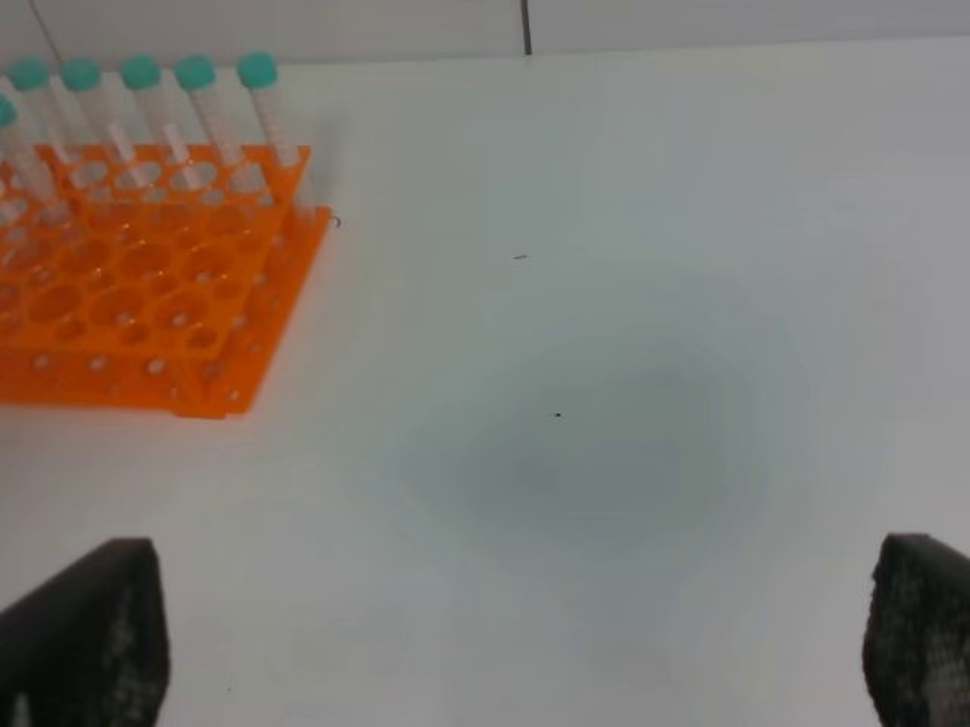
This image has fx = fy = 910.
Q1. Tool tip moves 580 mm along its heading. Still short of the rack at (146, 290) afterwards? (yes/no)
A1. no

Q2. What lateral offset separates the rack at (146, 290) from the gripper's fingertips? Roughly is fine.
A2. left 180 mm

